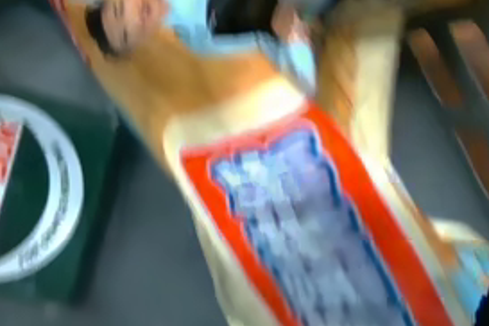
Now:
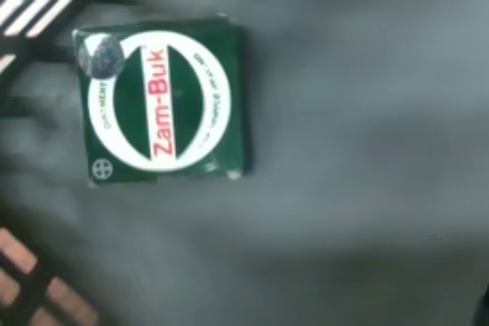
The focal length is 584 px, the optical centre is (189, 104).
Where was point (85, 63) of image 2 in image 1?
out of view
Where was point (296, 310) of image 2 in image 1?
out of view
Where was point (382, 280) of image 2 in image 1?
out of view
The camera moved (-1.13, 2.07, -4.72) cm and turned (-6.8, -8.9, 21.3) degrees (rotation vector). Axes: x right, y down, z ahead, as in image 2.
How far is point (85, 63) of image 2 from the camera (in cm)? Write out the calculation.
In image 1: out of view, so can't triangulate
Depth: about 22.8 cm
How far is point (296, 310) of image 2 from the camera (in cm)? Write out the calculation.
In image 1: out of view, so can't triangulate
Depth: about 27.2 cm
